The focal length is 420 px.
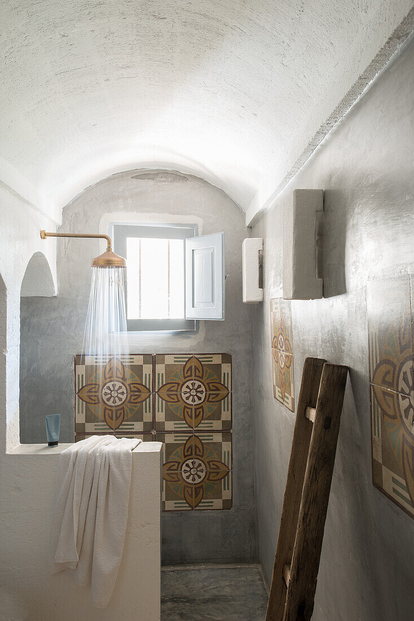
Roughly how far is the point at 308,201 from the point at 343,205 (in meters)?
0.17

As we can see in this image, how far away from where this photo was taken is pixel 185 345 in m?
3.19

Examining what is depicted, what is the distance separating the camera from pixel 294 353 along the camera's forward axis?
6.57 ft

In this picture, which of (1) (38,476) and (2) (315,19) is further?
(1) (38,476)

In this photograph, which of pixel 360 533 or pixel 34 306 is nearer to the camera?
pixel 360 533

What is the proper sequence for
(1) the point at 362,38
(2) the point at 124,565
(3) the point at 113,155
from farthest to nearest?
(3) the point at 113,155, (2) the point at 124,565, (1) the point at 362,38

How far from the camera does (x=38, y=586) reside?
2.11 meters

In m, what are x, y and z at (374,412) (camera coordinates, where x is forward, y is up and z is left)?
(1.18, -0.28, -0.47)

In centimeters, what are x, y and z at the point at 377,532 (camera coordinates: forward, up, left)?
(117, -62, -47)

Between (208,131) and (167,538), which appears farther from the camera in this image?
(167,538)

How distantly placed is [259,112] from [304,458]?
4.81 feet

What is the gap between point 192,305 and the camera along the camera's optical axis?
3109mm

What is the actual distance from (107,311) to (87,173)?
98 centimetres

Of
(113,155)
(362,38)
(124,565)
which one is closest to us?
(362,38)

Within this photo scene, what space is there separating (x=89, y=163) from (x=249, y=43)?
160 cm

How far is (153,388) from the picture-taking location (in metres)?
3.14

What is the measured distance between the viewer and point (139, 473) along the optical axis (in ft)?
6.93

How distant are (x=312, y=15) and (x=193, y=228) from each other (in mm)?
2093

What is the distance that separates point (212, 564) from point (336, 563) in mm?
1923

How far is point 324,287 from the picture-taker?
1.57 metres

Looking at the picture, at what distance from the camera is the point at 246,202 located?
10.0 feet

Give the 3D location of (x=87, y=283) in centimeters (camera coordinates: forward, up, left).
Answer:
(313, 20, 89)

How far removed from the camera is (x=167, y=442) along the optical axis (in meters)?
3.13
